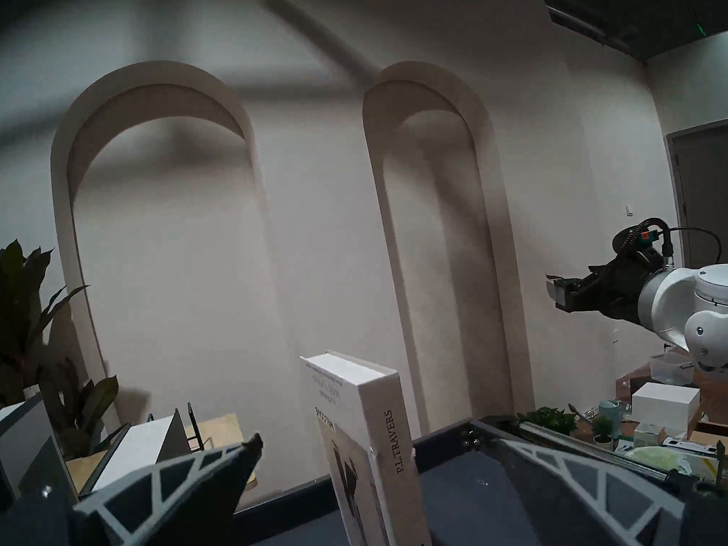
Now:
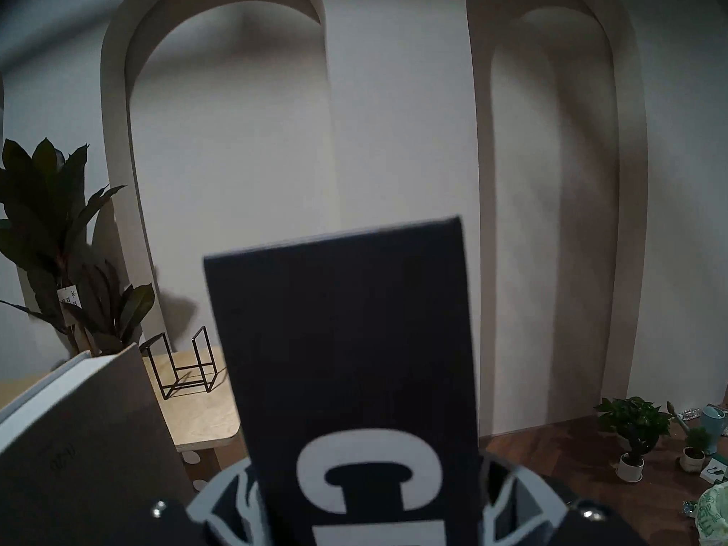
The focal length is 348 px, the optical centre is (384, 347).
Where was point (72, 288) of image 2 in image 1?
[36, 387]
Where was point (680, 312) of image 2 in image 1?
[559, 333]
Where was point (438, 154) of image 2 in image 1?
[355, 242]
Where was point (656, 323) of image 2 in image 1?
[543, 346]
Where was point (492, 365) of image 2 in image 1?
[424, 406]
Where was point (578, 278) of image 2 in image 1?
[475, 322]
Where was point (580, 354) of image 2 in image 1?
[490, 383]
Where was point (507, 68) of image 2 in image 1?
[394, 166]
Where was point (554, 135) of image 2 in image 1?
[437, 216]
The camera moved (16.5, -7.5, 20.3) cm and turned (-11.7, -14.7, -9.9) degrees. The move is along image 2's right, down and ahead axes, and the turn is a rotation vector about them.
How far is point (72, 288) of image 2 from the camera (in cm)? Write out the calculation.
In image 1: (36, 387)
Lens distortion: too large to triangulate
Estimated depth ≈ 100.6 cm
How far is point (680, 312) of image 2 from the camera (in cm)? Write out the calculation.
In image 1: (559, 333)
Lens distortion: too large to triangulate
Estimated depth ≈ 150.9 cm
